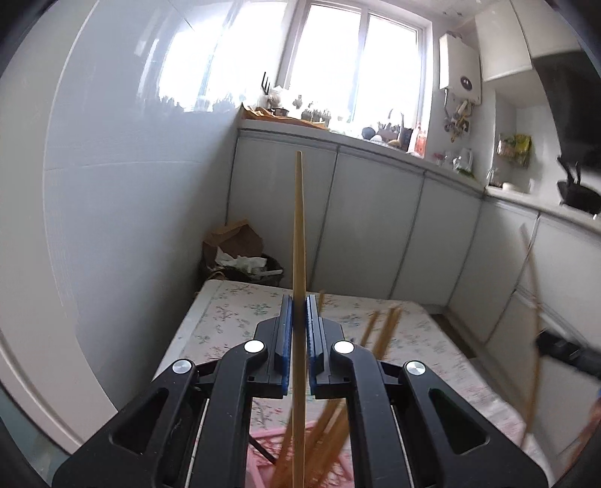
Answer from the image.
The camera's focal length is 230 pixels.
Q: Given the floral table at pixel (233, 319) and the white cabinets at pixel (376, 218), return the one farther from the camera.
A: white cabinets
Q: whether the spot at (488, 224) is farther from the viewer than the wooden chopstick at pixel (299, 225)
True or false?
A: True
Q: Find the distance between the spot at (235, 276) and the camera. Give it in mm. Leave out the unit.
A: 637
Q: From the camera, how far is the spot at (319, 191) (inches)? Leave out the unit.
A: 35.2
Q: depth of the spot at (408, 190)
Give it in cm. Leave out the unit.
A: 89.7
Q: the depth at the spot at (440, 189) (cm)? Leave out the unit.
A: 89.6
